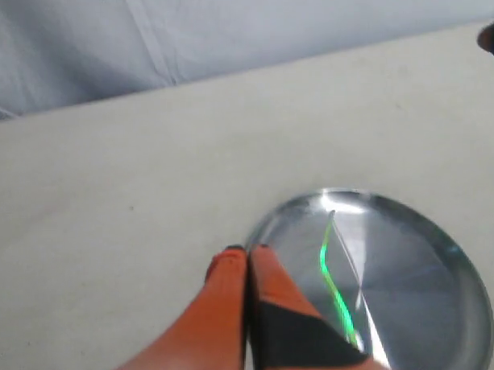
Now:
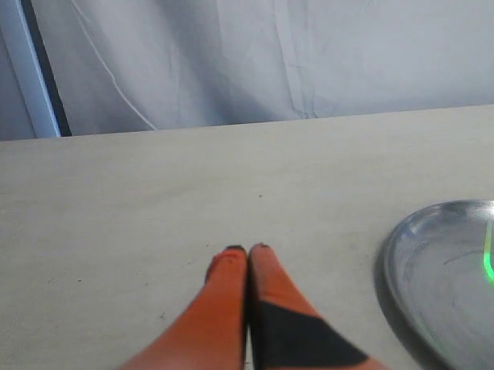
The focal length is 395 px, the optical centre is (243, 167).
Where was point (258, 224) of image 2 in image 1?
[132, 246]
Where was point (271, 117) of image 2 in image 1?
[135, 83]
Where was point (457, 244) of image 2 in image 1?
[302, 238]
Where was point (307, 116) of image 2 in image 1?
[172, 77]
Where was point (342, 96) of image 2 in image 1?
[207, 55]
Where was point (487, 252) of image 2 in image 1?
[324, 245]
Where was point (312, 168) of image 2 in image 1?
[181, 160]
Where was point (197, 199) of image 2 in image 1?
[65, 222]
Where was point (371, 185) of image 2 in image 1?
[236, 176]
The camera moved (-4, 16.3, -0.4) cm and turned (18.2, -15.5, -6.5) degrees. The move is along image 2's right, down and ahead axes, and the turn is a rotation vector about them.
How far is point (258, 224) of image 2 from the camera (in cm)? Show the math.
Match in image 1: (132, 246)
Lens distortion: small
Without the rotation = (132, 246) rotated by (-18.2, 15.5, 6.5) degrees = (220, 375)
Shift in y = 375 − 224 = 151 px
Pixels from centre = 375 − 167 = 208 px
Depth = (focal length × move down − pixels from centre × move ahead) ÷ shift = (395 × 16.3 − 208 × (-0.4)) ÷ 151 = (6438.5 − (-83.2)) ÷ 151 = 6521.7 ÷ 151 = 43.2 cm
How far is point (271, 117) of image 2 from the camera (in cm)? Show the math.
Match in image 1: (135, 83)
Lens distortion: small
Without the rotation = (135, 83) rotated by (-18.2, 15.5, 6.5) degrees = (249, 206)
Shift in y = 206 − 117 = 89 px
Pixels from centre = 206 − 167 = 39 px
Depth = (focal length × move down − pixels from centre × move ahead) ÷ shift = (395 × 16.3 − 39 × (-0.4)) ÷ 89 = (6438.5 − (-15.6)) ÷ 89 = 6454.1 ÷ 89 = 72.5 cm
